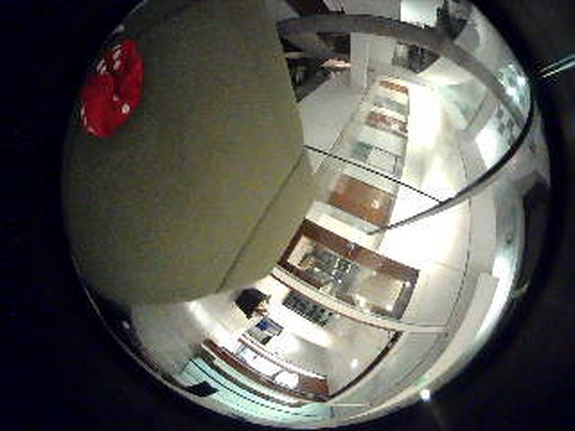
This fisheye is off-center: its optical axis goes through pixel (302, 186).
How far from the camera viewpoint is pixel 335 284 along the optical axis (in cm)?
150.4

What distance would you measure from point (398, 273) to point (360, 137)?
2.844m

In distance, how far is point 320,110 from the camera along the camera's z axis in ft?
10.260

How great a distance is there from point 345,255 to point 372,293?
67.9cm

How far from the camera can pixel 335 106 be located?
10.343 ft

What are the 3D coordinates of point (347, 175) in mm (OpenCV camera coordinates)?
(789, -119, 2423)

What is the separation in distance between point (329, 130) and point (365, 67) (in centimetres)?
273.0

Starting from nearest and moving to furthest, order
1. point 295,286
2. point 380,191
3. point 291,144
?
point 291,144
point 295,286
point 380,191

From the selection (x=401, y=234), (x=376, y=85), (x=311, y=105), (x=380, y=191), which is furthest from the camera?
(x=376, y=85)

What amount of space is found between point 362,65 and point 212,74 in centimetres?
477.7

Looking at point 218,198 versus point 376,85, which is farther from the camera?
point 376,85

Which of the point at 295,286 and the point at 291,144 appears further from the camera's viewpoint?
the point at 295,286

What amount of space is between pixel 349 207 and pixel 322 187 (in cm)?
57.0

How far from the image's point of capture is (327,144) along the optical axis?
96.92 inches

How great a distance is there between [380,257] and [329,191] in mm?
1309

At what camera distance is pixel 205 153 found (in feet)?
0.707

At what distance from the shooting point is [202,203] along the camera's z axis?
0.243 m

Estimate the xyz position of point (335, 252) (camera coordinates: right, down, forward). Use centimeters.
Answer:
(42.2, 98.1, 172.3)

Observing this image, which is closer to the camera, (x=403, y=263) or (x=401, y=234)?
(x=403, y=263)

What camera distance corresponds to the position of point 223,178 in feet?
0.902

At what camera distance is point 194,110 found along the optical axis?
0.164 meters

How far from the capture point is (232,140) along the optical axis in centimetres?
26.0

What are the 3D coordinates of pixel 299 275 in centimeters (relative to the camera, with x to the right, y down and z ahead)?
(-7.5, 127.9, 161.0)
